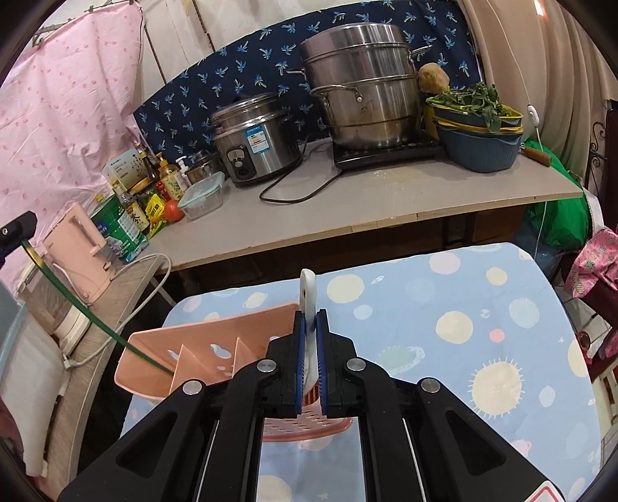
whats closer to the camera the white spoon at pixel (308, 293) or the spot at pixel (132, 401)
white spoon at pixel (308, 293)
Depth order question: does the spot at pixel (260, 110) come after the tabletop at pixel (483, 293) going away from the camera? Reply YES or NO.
YES
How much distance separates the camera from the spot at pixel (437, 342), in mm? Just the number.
231
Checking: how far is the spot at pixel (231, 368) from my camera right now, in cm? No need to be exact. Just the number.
21
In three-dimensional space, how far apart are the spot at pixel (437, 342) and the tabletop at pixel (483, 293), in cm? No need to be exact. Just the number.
10
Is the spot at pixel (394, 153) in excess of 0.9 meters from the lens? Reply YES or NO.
NO
